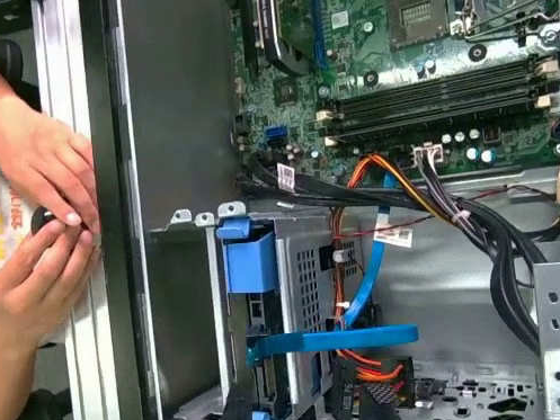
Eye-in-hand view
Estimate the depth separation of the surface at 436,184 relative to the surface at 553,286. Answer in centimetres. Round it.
11

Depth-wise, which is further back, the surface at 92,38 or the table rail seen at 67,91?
table rail seen at 67,91

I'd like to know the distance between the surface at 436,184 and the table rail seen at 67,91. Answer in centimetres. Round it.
45

